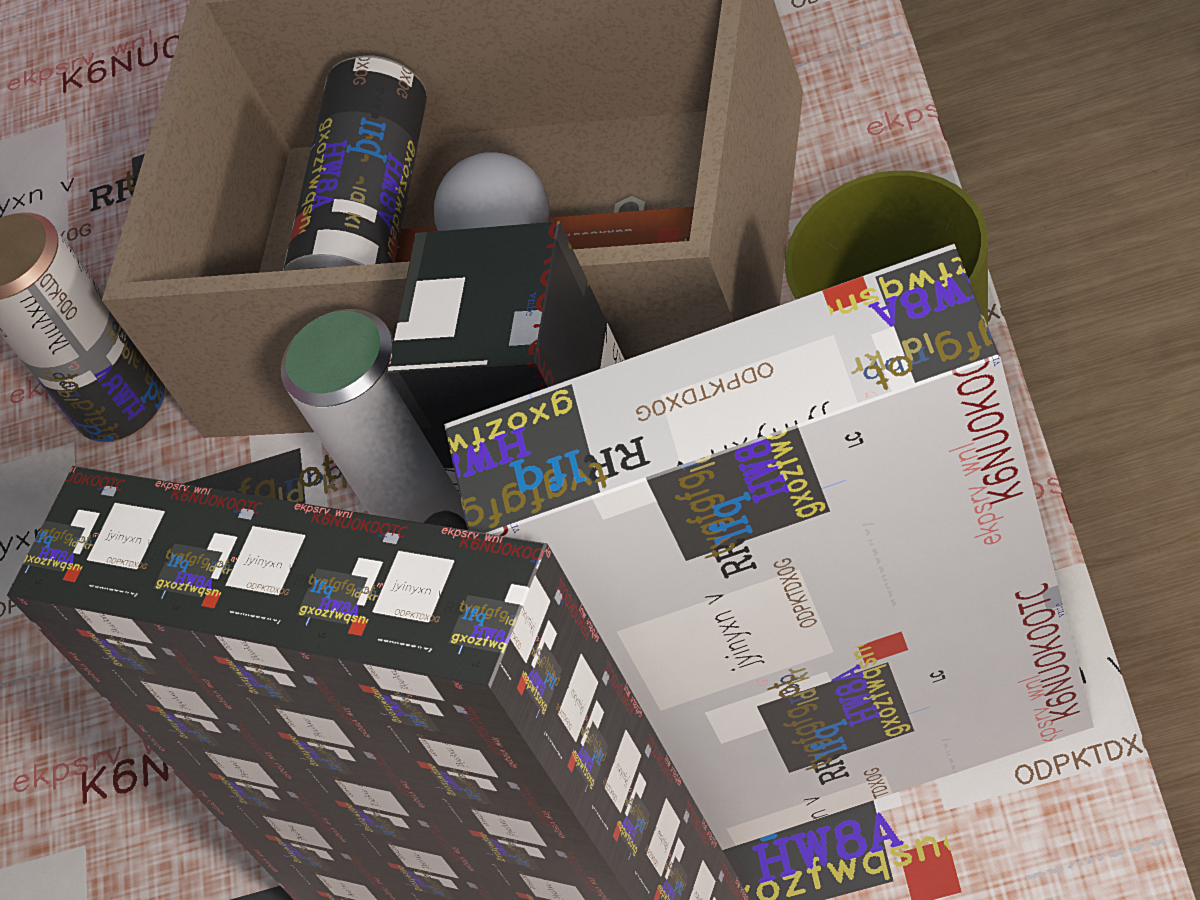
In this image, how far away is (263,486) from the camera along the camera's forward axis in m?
1.23

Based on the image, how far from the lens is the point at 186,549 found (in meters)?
0.84

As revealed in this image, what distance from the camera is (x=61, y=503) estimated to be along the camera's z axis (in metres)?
0.87

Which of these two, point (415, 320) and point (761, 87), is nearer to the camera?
point (415, 320)

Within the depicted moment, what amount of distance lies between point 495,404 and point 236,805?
196 millimetres

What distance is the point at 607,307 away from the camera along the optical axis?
1.12 metres

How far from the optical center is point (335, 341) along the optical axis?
1089mm

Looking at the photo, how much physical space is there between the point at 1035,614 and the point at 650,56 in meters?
0.43

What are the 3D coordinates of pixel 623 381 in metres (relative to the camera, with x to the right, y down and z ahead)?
(0.008, -0.024, 0.852)

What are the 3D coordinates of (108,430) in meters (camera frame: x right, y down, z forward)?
(-0.255, -0.010, 1.262)

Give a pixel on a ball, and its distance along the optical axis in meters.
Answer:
(490,194), 1.167 meters

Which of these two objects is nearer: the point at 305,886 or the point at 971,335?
the point at 971,335

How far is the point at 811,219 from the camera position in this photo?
1.11 meters

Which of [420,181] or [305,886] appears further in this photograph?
[420,181]

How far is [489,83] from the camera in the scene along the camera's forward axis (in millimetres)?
1287

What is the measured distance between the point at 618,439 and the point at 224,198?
497 mm

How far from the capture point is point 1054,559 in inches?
42.54

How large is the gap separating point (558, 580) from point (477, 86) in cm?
53.6
